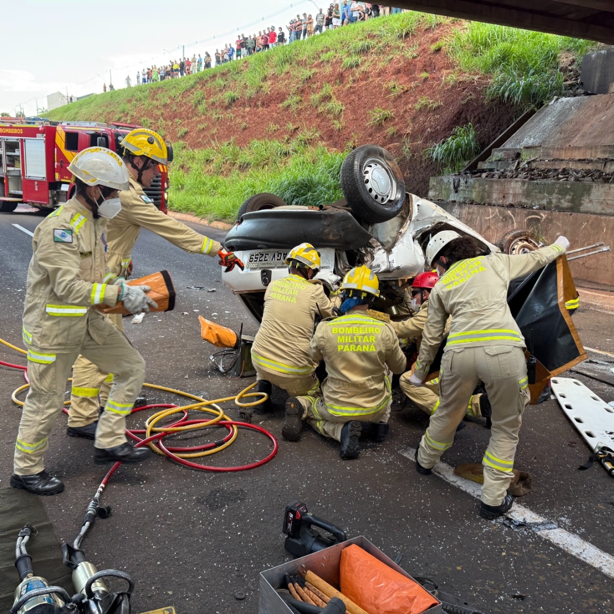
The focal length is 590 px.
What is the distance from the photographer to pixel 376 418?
159 inches

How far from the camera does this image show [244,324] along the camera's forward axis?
7070 mm

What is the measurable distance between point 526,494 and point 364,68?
21708 millimetres

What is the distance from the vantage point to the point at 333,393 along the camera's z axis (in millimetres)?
4012

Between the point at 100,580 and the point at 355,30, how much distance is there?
2714 cm

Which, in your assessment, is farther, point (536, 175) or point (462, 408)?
point (536, 175)

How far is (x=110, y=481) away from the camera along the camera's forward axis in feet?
11.6

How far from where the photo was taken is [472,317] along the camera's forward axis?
3.33 meters

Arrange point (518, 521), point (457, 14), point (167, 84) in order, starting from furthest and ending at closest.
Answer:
point (167, 84), point (457, 14), point (518, 521)

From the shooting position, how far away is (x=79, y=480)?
3531 millimetres

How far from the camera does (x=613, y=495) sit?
3479 millimetres

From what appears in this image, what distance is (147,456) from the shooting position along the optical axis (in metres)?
3.71

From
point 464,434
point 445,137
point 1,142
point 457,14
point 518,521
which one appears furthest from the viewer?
point 1,142

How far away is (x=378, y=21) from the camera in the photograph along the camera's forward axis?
24906mm

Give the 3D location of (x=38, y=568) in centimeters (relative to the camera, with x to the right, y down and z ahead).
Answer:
(-119, 116, 264)

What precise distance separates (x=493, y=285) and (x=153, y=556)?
2295 millimetres

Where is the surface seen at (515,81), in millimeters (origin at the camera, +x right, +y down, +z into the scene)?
(5102, -5505, 14461)

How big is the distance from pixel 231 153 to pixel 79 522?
23.7 meters

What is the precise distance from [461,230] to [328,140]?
16.6 meters

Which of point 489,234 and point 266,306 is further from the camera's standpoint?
point 489,234

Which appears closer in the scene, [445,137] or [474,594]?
[474,594]

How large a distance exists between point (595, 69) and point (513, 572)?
13.2 metres

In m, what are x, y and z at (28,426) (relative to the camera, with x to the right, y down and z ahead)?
(-1.56, 0.67, 3.32)
